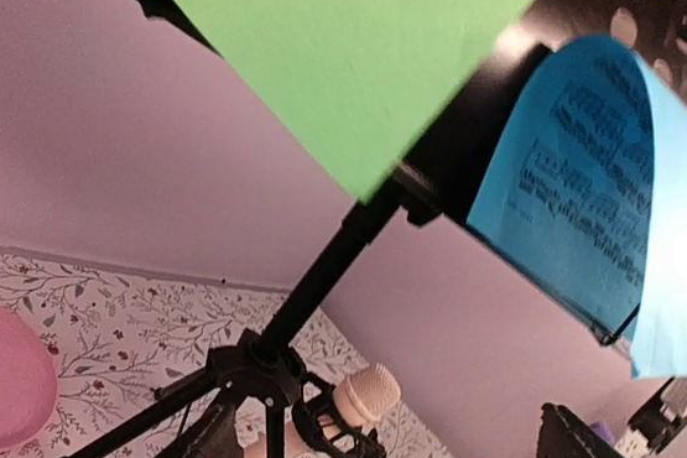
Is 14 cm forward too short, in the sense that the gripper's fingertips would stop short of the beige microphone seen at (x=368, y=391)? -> yep
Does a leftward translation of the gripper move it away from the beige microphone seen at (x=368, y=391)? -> nope
